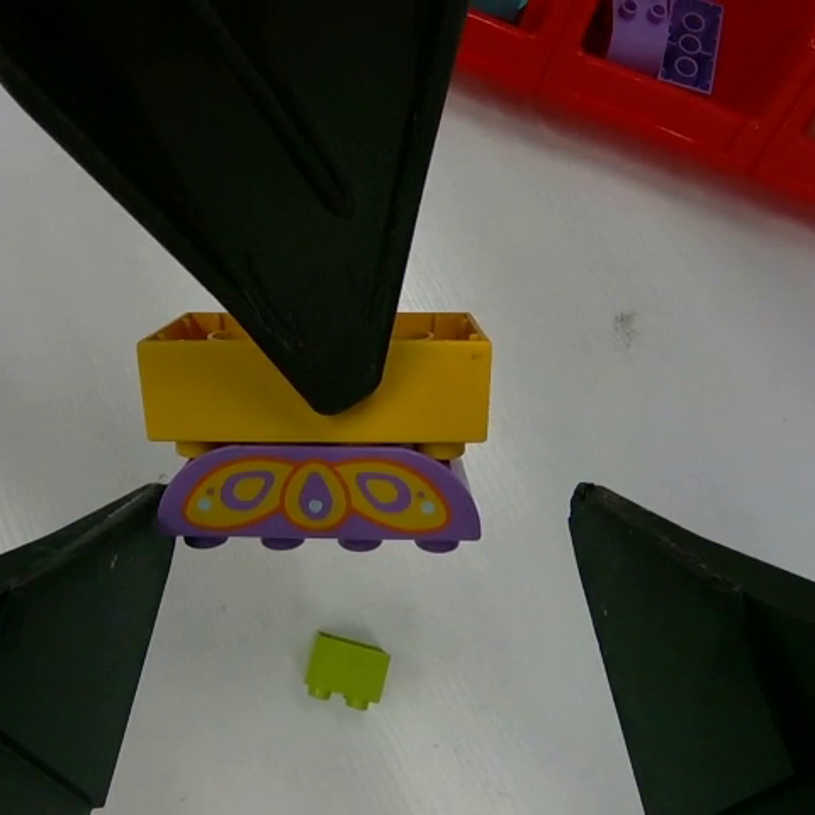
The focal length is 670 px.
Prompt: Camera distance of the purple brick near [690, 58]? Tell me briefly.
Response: From the lens, the purple brick near [690, 58] is about 366 mm away.

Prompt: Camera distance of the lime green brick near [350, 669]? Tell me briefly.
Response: From the lens, the lime green brick near [350, 669] is about 265 mm away.

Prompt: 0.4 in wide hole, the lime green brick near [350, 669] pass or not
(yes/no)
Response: no

